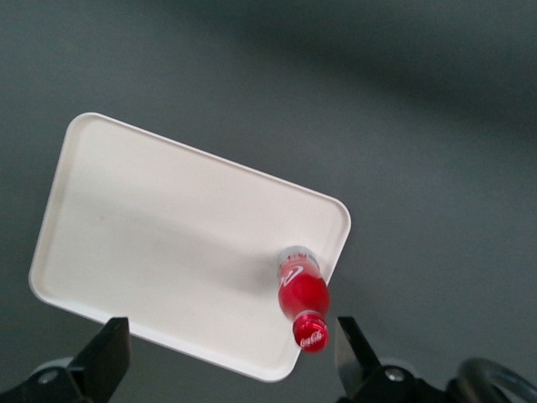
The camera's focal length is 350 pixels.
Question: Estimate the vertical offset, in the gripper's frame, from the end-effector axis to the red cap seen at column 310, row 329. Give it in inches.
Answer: Go 2.6 inches down.

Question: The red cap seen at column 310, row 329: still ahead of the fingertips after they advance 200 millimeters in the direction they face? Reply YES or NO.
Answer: NO

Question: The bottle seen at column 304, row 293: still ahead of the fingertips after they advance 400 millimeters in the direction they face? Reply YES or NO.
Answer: NO

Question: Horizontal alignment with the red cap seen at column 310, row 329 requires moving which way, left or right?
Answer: Easy: right.

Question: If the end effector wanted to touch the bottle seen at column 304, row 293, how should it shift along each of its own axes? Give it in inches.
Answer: Move the gripper 2.3 inches to the right, 2.1 inches down and 6.5 inches forward.

